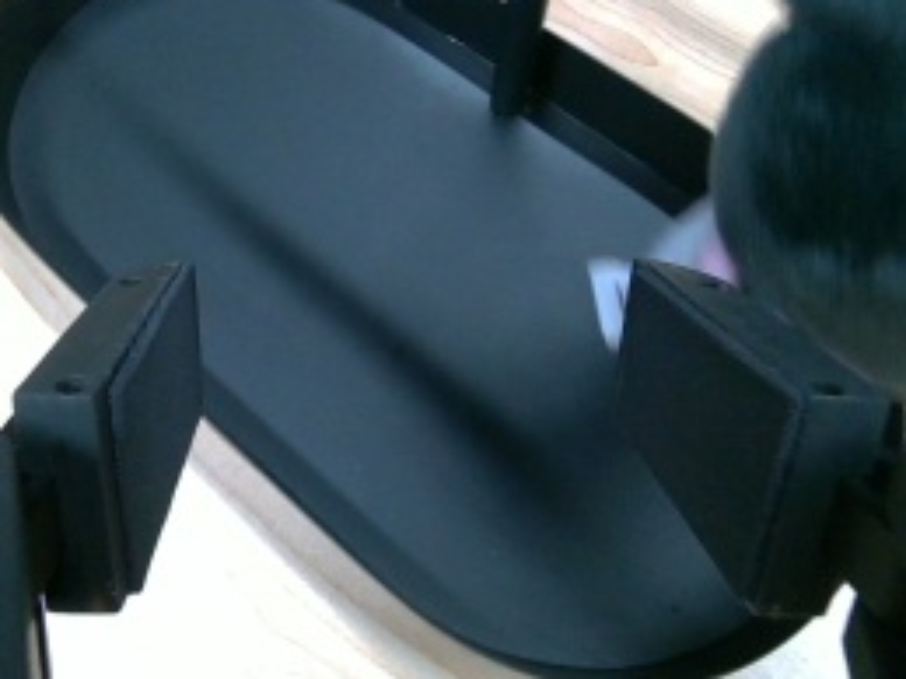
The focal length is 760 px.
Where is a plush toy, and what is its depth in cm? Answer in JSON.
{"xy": [897, 201], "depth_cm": 10.6}
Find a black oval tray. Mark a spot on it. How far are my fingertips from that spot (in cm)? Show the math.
Where the fingertips would meet: pixel (408, 331), depth ≈ 11.2 cm
Black oval tray: pixel (229, 120), depth ≈ 26.1 cm
Ahead = object depth − fingertip depth = 26.1 − 11.2 = 14.9 cm
Right of the fingertips ≈ -5.0 cm
Down from the fingertips ≈ -6.3 cm
Straight-line distance = √(ahead² + right² + down²) = √(14.9² + (-5.0)² + (-6.3)²) = 16.9 cm
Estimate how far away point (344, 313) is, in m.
0.23
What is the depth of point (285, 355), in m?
0.23
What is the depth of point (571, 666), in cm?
19.4
